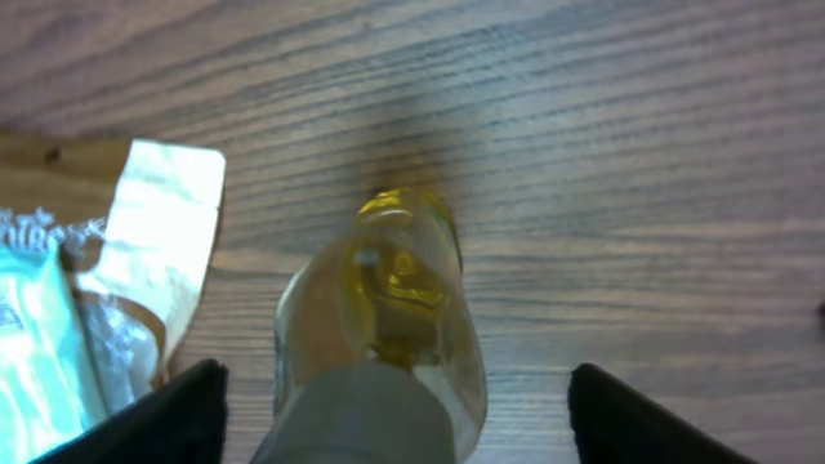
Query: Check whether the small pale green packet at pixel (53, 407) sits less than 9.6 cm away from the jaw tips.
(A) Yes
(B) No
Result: B
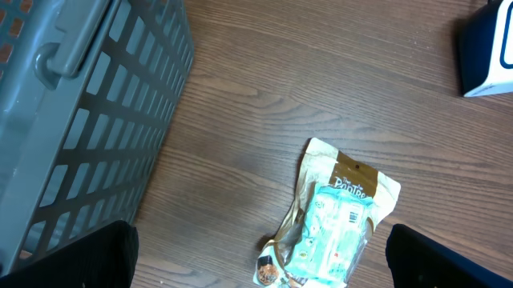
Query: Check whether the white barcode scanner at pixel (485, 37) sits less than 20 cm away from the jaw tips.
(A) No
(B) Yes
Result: A
